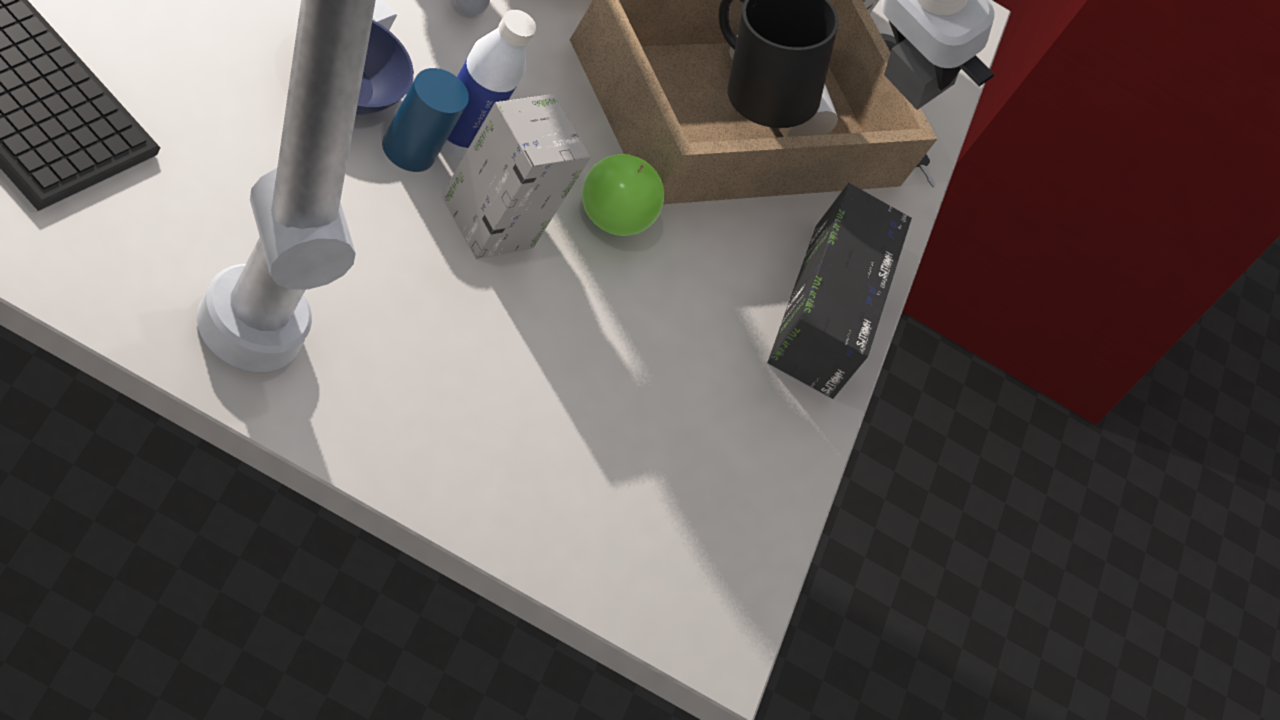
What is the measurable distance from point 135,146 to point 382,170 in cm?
23.0

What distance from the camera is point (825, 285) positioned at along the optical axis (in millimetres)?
2375

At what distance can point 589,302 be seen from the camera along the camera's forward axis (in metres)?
2.34

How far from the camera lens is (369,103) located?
236.0 centimetres

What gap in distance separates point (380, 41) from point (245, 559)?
38.79 inches

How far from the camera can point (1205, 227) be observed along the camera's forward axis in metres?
3.63

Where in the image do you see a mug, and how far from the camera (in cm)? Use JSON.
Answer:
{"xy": [779, 58], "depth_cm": 240.7}

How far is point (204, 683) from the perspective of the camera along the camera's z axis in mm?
3053

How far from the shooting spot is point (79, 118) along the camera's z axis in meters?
2.20

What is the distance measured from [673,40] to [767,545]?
57.1 centimetres

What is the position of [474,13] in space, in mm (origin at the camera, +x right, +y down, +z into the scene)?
(-155, -325, 2473)

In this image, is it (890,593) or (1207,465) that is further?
(1207,465)

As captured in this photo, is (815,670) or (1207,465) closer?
(815,670)

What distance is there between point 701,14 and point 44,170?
704 mm

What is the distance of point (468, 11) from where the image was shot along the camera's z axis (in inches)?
97.23

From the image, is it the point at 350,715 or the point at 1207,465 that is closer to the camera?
the point at 350,715

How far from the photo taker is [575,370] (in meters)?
2.29

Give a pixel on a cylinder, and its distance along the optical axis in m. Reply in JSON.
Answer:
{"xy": [425, 119], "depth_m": 2.289}

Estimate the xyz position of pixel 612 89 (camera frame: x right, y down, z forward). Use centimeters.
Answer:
(-2.6, -25.4, 247.3)
